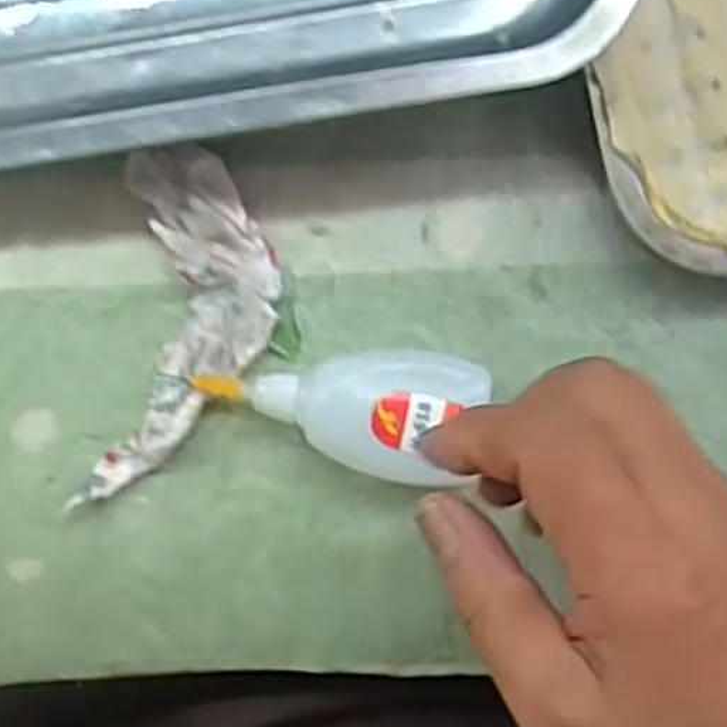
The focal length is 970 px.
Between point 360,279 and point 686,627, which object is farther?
point 360,279

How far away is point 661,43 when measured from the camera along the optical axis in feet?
1.195

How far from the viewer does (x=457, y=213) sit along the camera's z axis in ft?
1.176

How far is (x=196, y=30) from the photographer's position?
34.0 centimetres

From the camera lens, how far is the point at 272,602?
349 millimetres

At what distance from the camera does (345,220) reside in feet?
1.172

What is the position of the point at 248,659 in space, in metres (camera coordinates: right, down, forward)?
(-0.042, 0.109, 0.347)

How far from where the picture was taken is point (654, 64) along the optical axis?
0.363 m

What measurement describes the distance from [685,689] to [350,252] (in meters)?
0.189

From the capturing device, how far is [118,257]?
350 mm

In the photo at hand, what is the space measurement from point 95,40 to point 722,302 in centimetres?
24.0

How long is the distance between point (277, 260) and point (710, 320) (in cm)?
15.9

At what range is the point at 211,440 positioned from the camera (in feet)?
1.135

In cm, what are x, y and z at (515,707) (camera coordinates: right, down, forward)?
(4.1, 9.3, 25.5)

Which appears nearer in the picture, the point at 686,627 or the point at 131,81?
the point at 686,627

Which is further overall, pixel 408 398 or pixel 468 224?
pixel 468 224

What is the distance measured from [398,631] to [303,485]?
64 millimetres

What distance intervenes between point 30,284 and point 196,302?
6.1 centimetres

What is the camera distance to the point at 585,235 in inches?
14.10

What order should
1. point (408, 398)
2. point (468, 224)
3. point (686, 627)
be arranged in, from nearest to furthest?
point (686, 627) < point (408, 398) < point (468, 224)

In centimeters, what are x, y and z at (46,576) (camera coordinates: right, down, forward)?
(-11.4, 7.7, 34.2)

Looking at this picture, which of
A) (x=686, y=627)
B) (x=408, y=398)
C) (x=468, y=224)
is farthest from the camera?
(x=468, y=224)

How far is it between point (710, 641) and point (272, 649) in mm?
165
